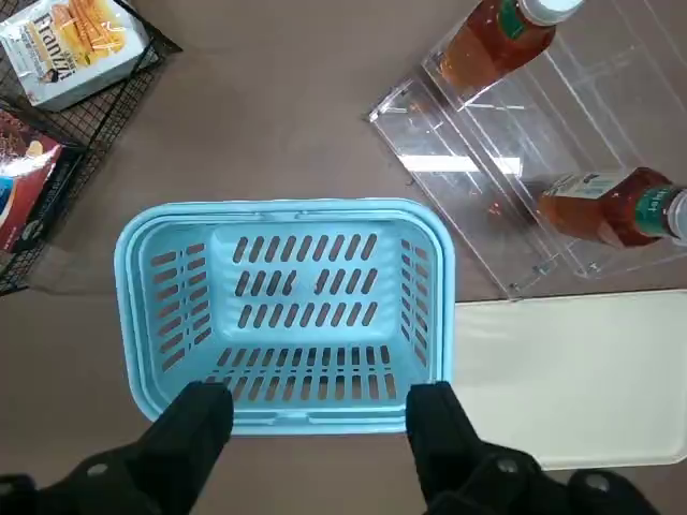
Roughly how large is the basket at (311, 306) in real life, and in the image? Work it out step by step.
True size ≈ 32.0 cm
Edge pixels: (120, 317), (452, 317)
Size in pixels = 452 − 120 = 332 px
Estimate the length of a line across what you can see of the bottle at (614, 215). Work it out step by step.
True size ≈ 6.7 cm
Edge pixels: (610, 173), (617, 246)
Size in pixels = √((617 − 610)² + (246 − 173)²) = 73 px
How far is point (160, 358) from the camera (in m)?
0.436
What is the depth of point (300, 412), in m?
0.427
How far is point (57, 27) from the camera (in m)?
0.478
